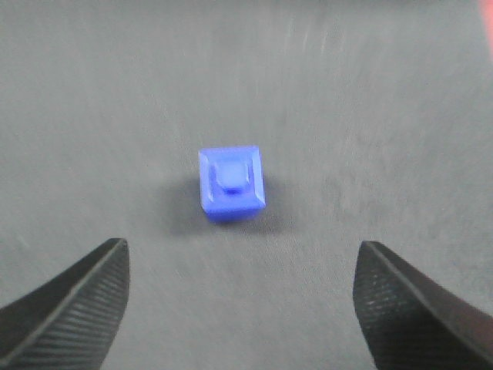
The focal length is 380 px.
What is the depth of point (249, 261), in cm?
33.9
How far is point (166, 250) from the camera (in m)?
0.337
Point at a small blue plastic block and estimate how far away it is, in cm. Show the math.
Pixel: (232, 181)
Opposite edges: (200, 186), (262, 182)
Size in pixels = √((262 - 200)² + (186 - 182)²) = 62 px
Actual size ≈ 4.5 cm
Depth = focal length × actual size / size in pixels = 380 × 4.5 / 62 = 27.6 cm
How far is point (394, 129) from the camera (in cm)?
37.0
